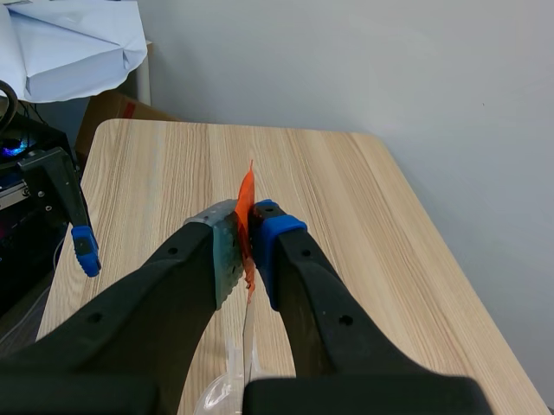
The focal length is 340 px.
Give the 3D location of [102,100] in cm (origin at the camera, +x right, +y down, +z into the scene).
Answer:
(-51.8, -30.4, 96.7)

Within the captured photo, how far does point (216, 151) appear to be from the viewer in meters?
0.638

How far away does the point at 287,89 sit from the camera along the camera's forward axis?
805 millimetres

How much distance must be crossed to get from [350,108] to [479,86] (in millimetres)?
259

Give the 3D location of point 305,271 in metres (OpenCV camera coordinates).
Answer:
(0.006, 0.016, 0.081)

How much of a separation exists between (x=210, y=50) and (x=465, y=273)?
876 mm

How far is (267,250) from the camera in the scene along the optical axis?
0.105m

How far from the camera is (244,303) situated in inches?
17.35

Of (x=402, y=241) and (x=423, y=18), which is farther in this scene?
(x=423, y=18)

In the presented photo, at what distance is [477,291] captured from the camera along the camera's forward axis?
3.016ft

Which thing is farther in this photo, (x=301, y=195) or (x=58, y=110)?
(x=58, y=110)

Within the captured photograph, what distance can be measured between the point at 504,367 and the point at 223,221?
0.514 m

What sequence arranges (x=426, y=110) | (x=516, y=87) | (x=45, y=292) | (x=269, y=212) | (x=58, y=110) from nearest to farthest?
(x=269, y=212)
(x=516, y=87)
(x=426, y=110)
(x=58, y=110)
(x=45, y=292)

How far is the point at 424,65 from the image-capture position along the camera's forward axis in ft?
2.151

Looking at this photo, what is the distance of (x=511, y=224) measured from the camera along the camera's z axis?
30.22 inches

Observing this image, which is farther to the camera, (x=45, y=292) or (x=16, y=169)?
(x=45, y=292)

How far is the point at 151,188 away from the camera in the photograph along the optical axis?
0.543 m

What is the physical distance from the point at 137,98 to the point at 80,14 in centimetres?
25.3

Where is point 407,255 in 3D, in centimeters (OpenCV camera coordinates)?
(20.5, 8.2, 55.5)

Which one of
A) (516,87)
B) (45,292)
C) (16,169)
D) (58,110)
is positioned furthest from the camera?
(45,292)

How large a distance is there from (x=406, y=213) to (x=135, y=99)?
0.783 metres

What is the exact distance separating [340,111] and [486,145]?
314mm

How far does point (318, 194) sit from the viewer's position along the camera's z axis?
61.4 cm
